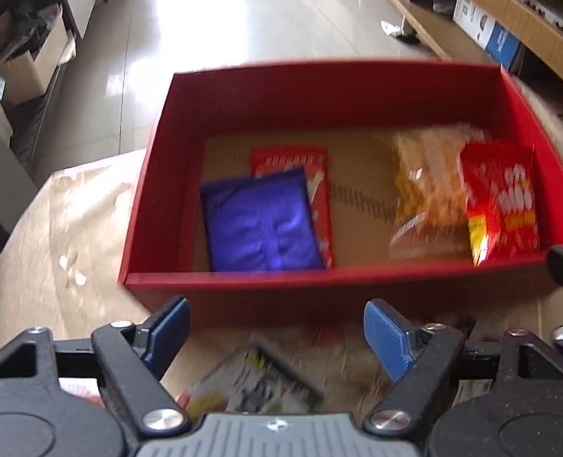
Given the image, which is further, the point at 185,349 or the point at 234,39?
the point at 234,39

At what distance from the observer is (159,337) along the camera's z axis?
4.07 inches

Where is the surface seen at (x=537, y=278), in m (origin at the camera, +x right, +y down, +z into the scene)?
(0.153, 0.031, 0.194)

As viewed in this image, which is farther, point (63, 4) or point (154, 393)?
point (63, 4)

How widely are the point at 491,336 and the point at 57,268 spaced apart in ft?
1.006

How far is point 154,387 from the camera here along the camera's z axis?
72 millimetres

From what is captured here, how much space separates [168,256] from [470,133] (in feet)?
0.784

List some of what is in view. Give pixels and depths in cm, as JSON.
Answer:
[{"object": "flat red packet", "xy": [296, 160], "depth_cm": 29.0}, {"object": "round table", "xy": [28, 269], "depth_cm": 25.8}]

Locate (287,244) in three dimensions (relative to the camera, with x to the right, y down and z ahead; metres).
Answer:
(0.003, 0.010, 0.236)

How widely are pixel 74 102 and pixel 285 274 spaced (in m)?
0.864

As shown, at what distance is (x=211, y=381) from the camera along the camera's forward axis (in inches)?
7.78

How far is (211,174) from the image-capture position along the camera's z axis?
0.297 meters

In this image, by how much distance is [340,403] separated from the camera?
20.8 centimetres

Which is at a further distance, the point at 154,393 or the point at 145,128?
the point at 145,128

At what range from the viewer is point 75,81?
33.72 inches

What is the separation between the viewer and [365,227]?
0.880ft

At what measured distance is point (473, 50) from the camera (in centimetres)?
66.9

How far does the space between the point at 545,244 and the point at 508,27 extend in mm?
458
